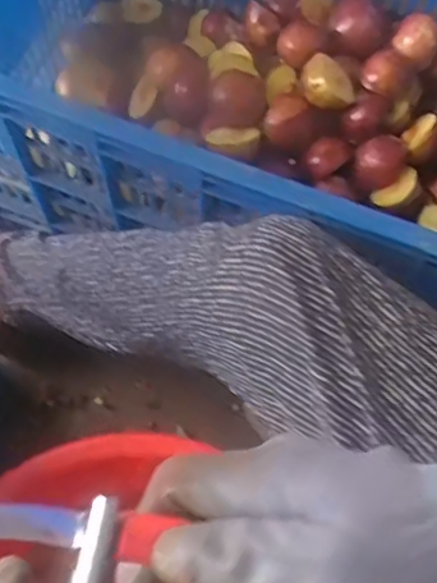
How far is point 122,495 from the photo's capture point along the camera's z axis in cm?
48.0

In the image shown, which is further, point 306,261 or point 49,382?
point 49,382

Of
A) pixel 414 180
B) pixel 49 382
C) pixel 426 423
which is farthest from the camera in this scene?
pixel 49 382

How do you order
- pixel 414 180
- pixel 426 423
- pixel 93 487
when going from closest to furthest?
pixel 426 423
pixel 93 487
pixel 414 180

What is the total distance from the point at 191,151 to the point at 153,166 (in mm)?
41

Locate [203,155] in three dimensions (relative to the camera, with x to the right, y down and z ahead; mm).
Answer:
(-10, -92, 495)

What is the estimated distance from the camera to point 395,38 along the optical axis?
718 millimetres

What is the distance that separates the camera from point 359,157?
0.704 m

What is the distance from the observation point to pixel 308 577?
220mm

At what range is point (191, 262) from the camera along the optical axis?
19.85 inches

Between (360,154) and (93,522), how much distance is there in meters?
0.545

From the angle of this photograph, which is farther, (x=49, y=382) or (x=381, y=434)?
(x=49, y=382)

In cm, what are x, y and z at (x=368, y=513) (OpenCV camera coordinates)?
(4.9, 7.3, 22.9)

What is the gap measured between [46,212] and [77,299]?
4.61 inches

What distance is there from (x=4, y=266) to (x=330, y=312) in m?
0.386

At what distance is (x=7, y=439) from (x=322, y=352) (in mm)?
414

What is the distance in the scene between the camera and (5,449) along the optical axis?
0.708 meters

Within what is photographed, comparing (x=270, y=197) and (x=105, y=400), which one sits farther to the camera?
(x=105, y=400)

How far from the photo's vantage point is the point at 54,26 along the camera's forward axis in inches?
32.91

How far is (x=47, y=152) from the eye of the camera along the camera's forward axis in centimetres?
60.0

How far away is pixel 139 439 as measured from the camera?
494 mm

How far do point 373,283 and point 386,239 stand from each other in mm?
57

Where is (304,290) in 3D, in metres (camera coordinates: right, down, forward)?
(0.052, 0.000, 0.425)
